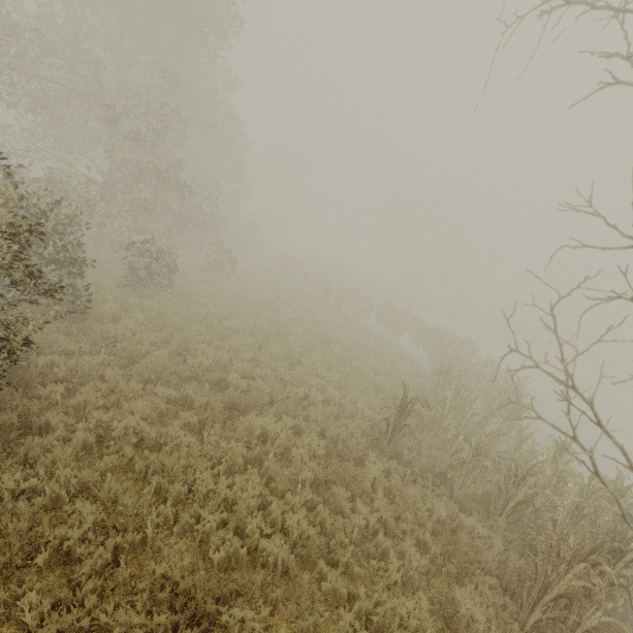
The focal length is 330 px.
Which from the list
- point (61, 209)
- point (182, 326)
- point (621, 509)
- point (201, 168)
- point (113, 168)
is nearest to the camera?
point (621, 509)

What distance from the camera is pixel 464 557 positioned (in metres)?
5.68

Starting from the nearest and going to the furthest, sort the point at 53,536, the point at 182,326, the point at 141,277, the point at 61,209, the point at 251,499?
the point at 53,536 → the point at 251,499 → the point at 61,209 → the point at 182,326 → the point at 141,277

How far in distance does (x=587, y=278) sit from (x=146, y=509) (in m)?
6.20

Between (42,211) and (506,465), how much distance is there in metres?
13.0

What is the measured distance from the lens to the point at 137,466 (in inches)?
219

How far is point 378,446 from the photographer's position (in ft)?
25.8

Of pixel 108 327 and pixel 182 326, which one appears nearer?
pixel 108 327

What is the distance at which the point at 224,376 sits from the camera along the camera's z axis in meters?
9.26

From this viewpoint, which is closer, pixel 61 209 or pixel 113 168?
pixel 61 209

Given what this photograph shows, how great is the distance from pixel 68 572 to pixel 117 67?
22.7m

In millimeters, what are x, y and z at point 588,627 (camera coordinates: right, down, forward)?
(3673, 4206, 4551)

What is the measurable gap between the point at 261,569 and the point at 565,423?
53.0 feet

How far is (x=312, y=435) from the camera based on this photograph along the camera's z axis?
759 cm

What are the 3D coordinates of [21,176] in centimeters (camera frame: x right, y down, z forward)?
(-747, -355, 825)

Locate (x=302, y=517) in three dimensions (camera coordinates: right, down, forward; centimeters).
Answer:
(-24, 325, 536)

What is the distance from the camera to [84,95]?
1561 cm

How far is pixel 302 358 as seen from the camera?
12319 mm

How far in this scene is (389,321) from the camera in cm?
2125

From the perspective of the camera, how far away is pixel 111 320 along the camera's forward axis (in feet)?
36.0

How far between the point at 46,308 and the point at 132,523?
8.19 m

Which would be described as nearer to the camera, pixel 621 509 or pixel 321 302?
pixel 621 509
